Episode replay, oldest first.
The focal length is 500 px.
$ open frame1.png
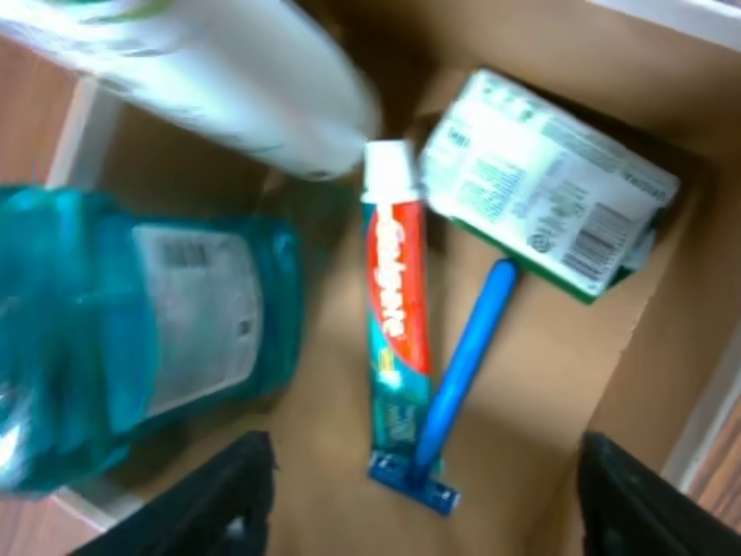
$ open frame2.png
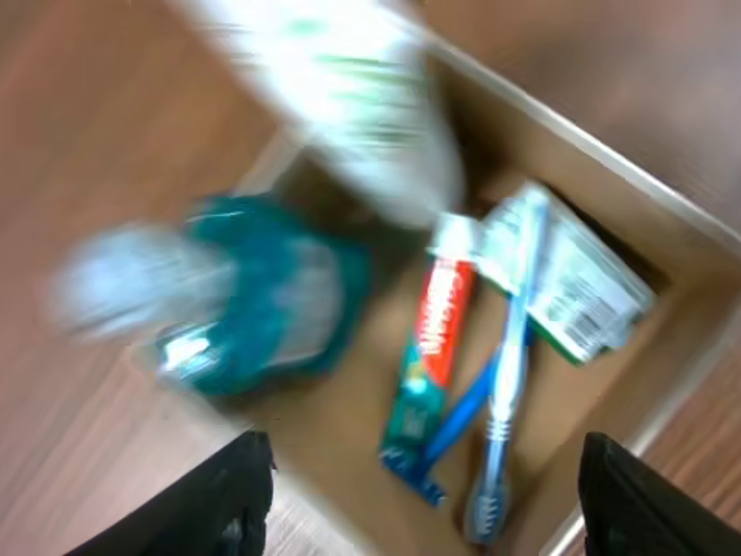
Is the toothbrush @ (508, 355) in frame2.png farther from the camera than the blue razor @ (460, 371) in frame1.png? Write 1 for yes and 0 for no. 1
